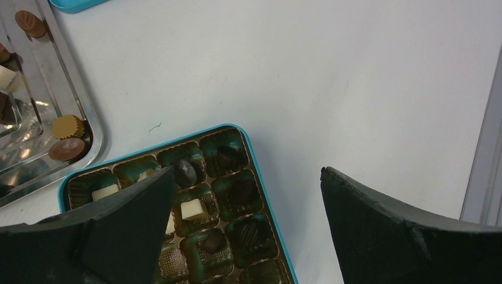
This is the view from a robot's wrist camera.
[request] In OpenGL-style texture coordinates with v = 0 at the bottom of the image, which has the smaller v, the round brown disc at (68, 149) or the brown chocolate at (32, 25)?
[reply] The round brown disc
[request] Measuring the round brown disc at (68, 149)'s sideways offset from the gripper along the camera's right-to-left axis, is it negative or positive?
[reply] Positive
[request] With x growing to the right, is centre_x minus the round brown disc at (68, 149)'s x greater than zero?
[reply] Yes
